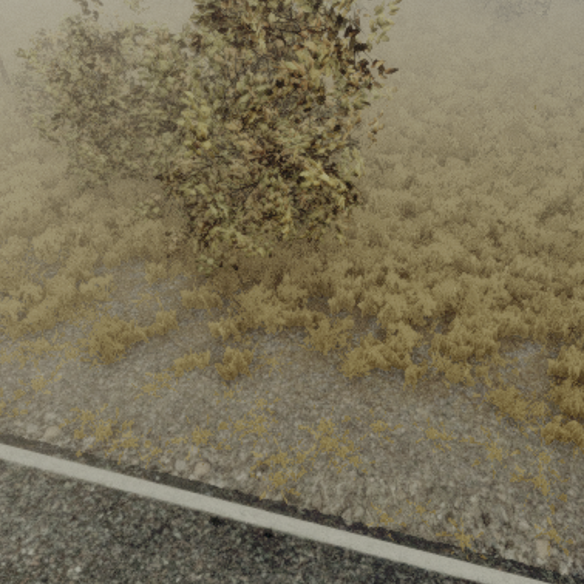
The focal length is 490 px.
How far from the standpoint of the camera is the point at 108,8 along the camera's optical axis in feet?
66.5

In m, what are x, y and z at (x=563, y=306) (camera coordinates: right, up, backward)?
(4.22, -0.22, -7.26)

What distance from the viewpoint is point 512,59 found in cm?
1619

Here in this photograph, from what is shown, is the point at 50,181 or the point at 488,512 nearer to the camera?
the point at 488,512

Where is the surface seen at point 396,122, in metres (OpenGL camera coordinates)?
(2.86, 4.59, -12.83)

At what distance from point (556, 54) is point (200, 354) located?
56.5 feet

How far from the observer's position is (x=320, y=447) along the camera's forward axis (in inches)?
250

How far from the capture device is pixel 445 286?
785 centimetres

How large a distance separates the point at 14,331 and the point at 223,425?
3.57 metres

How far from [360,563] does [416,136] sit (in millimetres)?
10027

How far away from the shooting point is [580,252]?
8494mm

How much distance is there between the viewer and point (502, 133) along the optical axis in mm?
11713

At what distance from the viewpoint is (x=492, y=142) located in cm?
1212

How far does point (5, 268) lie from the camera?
26.5 ft

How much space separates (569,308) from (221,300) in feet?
18.1

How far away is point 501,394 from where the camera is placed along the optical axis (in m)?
6.54

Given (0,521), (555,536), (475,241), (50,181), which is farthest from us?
(50,181)

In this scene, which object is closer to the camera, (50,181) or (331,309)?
(331,309)

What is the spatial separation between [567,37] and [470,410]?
18.0 metres

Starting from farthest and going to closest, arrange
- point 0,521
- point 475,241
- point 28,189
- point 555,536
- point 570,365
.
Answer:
point 28,189 > point 475,241 > point 570,365 > point 0,521 > point 555,536

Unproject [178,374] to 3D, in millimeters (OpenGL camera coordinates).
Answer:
(-1533, -1124, -7238)

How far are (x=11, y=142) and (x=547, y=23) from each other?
2007 centimetres

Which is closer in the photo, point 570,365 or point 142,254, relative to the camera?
point 570,365
